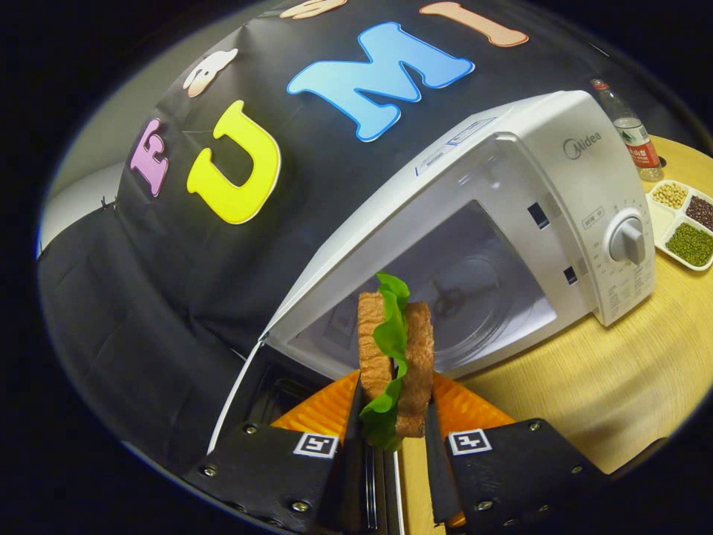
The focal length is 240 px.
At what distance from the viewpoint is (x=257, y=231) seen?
1.899 feet

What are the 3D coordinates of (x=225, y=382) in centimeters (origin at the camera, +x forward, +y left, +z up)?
(81.0, 58.7, -54.3)

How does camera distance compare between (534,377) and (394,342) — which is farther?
(534,377)

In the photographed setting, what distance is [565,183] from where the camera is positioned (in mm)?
90

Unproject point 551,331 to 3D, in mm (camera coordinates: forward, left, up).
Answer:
(181, -201, -76)

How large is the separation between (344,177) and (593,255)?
464 mm

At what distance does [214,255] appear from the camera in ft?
2.121

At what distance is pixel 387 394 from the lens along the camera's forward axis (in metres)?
0.097

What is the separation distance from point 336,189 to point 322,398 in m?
0.469

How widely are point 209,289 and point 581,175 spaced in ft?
2.956

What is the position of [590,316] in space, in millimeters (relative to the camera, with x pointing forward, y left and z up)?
(163, -252, -60)

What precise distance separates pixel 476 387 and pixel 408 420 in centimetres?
19.2

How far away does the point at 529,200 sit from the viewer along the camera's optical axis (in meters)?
0.121

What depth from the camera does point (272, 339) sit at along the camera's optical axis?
247 millimetres

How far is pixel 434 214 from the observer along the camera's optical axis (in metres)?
0.147

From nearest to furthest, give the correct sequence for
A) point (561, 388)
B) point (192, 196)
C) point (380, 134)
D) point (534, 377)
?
1. point (561, 388)
2. point (534, 377)
3. point (380, 134)
4. point (192, 196)

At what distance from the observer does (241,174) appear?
1.691 ft

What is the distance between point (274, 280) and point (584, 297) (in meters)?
0.656

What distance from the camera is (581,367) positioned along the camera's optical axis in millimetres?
135

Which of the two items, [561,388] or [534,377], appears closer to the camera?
[561,388]

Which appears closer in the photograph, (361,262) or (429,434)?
(429,434)

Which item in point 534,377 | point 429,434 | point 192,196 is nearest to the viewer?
point 429,434

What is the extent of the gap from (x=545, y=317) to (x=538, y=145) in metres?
0.189
